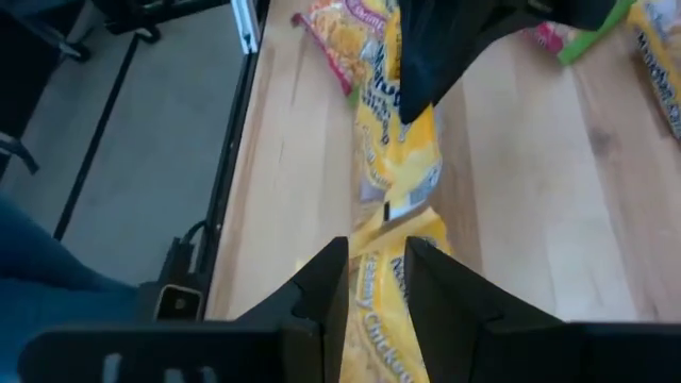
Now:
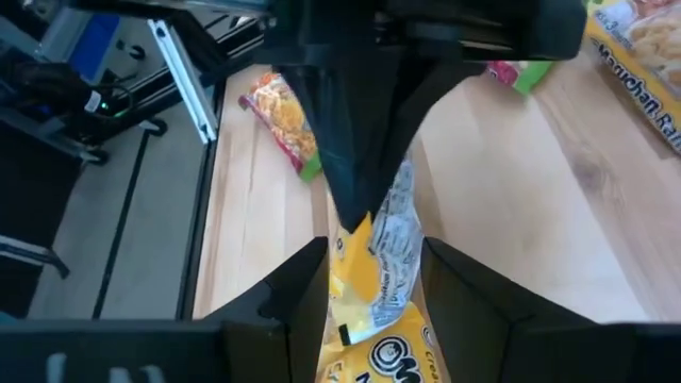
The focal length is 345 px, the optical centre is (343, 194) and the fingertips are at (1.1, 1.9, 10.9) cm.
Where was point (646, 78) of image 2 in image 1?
[670, 69]
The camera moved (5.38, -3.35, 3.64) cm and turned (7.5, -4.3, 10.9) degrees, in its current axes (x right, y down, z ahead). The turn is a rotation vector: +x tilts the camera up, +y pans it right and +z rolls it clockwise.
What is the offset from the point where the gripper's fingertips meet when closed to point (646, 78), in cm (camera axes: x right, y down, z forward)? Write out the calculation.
Match in image 1: (670, 69)
Lens distortion: small
Corrected for the turn = (670, 69) rotated by (-7.5, 4.3, -10.9) degrees = (677, 48)
Parallax in x = 677 - 646 = 31 px
Pixels from centre = 677 - 343 = 334 px
Depth = (focal length × move right - pixels from centre × move ahead) / parallax = (345 × 5.38 - 334 × 3.64) / 31 = (1856.1 - 1215.76) / 31 = 640.34 / 31 = 20.7 cm
Right of the camera ≈ 18.4 cm
Down from the camera ≈ -7.0 cm
Offset = (right, down, depth) - fingertips = (18.4, -7.0, 20.7) - (1.1, 1.9, 10.9) = (17.3, -8.9, 9.8) cm
Would closing now pinch that exact spot? no
